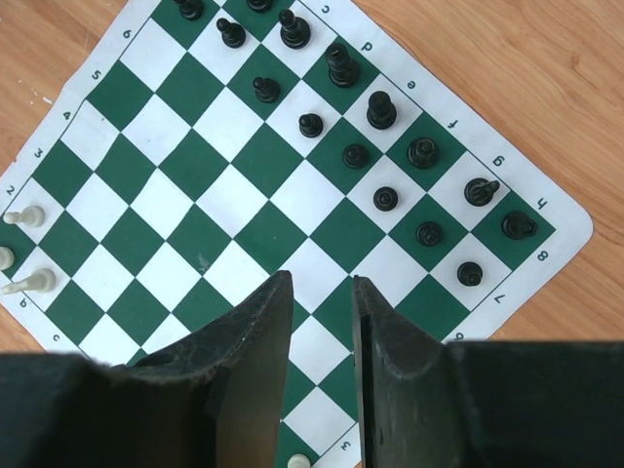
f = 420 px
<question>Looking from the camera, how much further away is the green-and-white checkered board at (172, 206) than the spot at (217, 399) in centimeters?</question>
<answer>23.8 cm.</answer>
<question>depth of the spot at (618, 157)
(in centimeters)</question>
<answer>24.2 cm.</answer>
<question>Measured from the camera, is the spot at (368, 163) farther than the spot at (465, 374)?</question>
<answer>Yes.</answer>
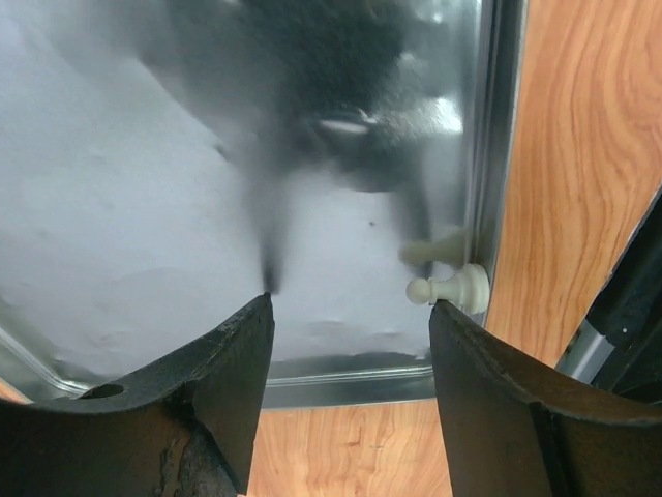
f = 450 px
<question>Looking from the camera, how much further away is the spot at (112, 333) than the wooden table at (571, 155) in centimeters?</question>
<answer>5.8 cm.</answer>
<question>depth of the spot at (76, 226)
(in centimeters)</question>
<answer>13.8 cm.</answer>
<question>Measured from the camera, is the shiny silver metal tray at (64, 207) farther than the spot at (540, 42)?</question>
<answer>Yes.</answer>
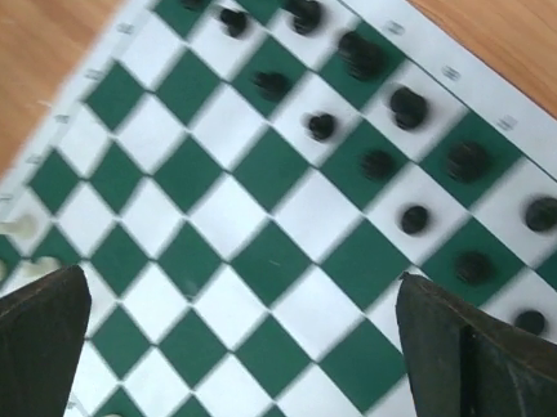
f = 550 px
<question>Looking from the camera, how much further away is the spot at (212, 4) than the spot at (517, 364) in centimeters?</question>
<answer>24.2 cm.</answer>
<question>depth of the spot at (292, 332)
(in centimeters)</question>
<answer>30.4 cm.</answer>
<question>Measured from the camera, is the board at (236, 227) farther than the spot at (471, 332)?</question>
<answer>Yes.</answer>
